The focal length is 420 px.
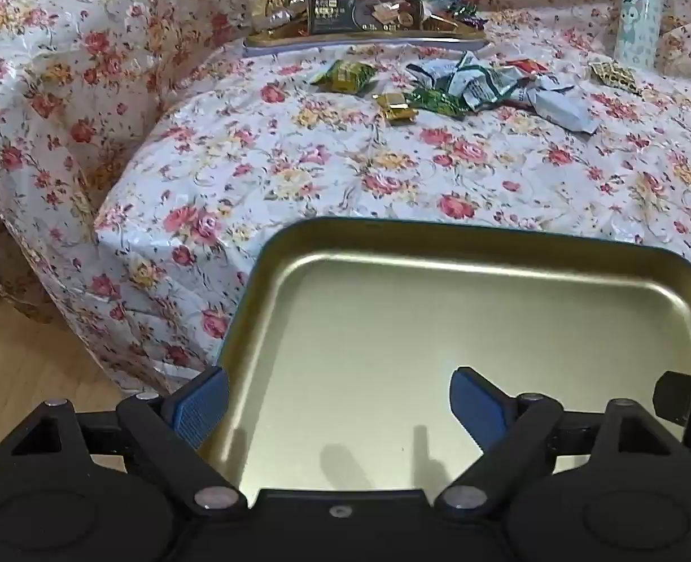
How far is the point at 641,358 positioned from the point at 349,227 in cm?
21.6

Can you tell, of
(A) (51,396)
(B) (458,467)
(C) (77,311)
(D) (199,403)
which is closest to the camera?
(D) (199,403)

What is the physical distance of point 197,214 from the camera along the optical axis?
0.994 feet

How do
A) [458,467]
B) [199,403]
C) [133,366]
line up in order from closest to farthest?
[199,403], [458,467], [133,366]

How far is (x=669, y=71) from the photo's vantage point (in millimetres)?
433

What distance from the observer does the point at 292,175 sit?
32.0 centimetres

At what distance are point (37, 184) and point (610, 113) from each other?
22.57 inches

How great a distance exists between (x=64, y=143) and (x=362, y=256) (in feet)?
1.004

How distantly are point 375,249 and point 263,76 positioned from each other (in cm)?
29.6

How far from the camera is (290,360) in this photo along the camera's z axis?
245 mm

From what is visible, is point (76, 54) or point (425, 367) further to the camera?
point (76, 54)

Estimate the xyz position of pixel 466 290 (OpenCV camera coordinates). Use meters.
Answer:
(0.078, 0.006, 0.266)

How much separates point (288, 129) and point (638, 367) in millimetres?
340

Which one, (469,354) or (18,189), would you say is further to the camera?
(18,189)

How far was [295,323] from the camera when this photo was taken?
260 millimetres

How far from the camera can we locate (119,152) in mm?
401

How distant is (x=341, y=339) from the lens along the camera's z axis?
0.825 ft

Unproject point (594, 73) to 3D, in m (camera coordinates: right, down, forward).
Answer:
(0.318, -0.264, 0.421)

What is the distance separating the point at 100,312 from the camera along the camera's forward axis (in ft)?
1.242

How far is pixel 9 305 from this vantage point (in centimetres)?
102.3

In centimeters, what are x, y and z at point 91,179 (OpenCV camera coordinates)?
(-27.2, -10.7, 38.2)

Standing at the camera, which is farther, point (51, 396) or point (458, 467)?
point (51, 396)

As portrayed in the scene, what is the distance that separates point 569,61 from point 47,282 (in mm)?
675
